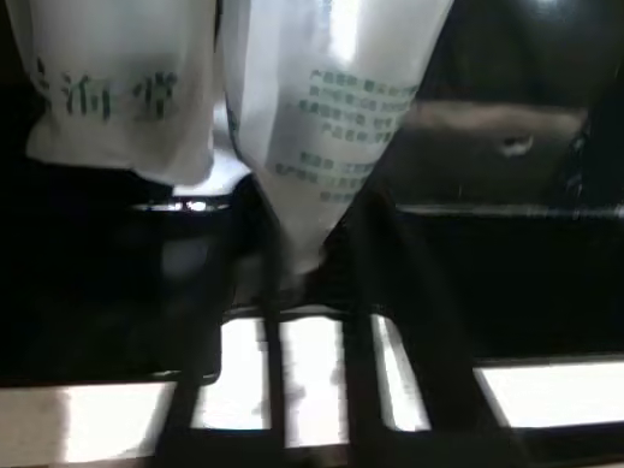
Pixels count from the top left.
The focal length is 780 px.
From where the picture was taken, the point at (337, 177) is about 10.8 centimetres away.
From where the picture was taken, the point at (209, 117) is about 13.9 centimetres away.
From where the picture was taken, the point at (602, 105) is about 18.2 centimetres away.
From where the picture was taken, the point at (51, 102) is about 12.9 centimetres away.
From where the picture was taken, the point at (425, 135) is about 17.8 centimetres away.
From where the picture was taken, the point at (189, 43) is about 12.2 centimetres away.
